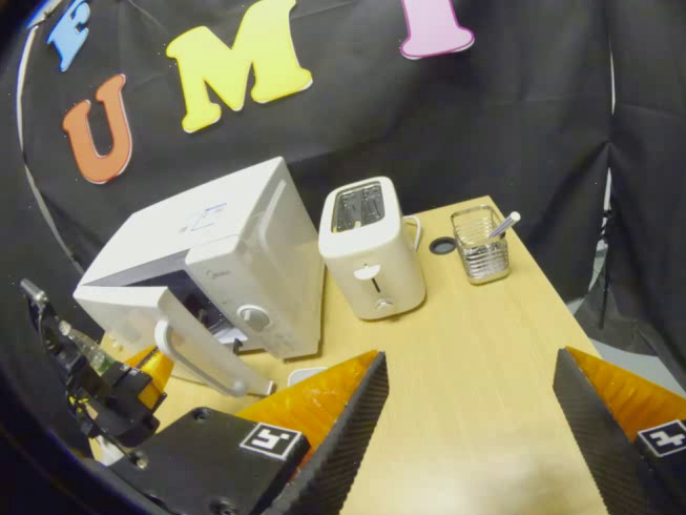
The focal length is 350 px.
From the viewpoint of this photo, the surface at (388, 206) is 50.4 centimeters away.
The surface at (374, 139) is at a depth of 74.8 centimeters.
Seen from the camera, the surface at (478, 18) lies at a depth of 52.6 centimeters.
The surface at (463, 84) appears at a camera distance of 63.9 centimeters.
Between the surface at (478, 18) and the surface at (547, 102), the distance is 29.8 centimeters.
The segment joining the surface at (357, 98) and the surface at (388, 206) has a length of 37.6 centimeters.
The distance between the camera and the surface at (505, 56) comes out to 57.4 centimeters.
In camera coordinates, the surface at (547, 102) has a depth of 61.6 centimeters.
